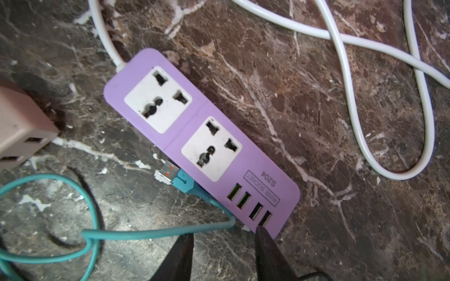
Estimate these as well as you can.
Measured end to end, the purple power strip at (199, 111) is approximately sixteen centimetres.
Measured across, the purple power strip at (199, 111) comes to five centimetres.
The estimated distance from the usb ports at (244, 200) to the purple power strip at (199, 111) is seven centimetres.
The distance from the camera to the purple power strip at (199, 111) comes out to twelve centimetres.
